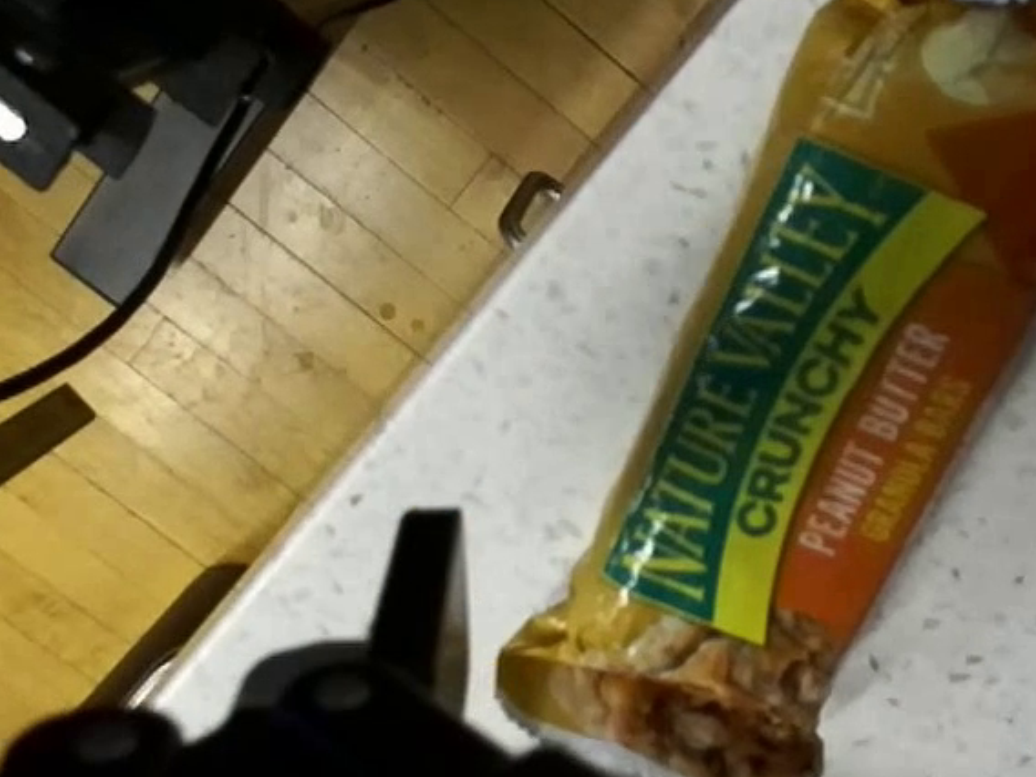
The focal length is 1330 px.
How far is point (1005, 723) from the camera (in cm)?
21.7
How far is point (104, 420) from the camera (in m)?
1.183
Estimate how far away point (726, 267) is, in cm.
17.3
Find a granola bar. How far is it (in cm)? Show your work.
Pixel: (810, 382)
Endpoints: (706, 284), (977, 422)
Size in pixels = sqrt((977 - 706)**2 + (422 - 284)**2) = 304 px
True size ~ 4.0 cm
Distance from the camera = focal length * true size / size in pixels = 1330 * 4.0 / 304 = 17.5 cm
